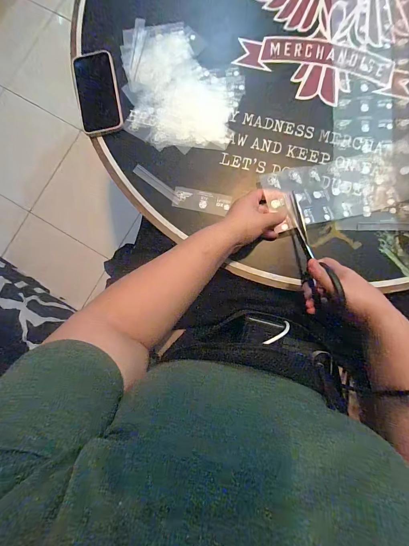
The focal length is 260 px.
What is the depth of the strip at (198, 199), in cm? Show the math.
Opposite edges: (173, 196), (230, 207)
Actual size parallel to the image plane ≈ 10.2 cm
Apparent size = sqrt((230 - 173)^2 + (207 - 196)^2) = 58 px
Depth = focal length * actual size / apparent size = 260 * 10.2 / 58 = 45.7 cm
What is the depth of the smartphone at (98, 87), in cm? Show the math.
Opposite edges: (91, 52), (105, 133)
Actual size parallel to the image plane ≈ 14.8 cm
Apparent size = sqrt((105 - 91)^2 + (133 - 52)^2) = 82 px
Depth = focal length * actual size / apparent size = 260 * 14.8 / 82 = 46.9 cm
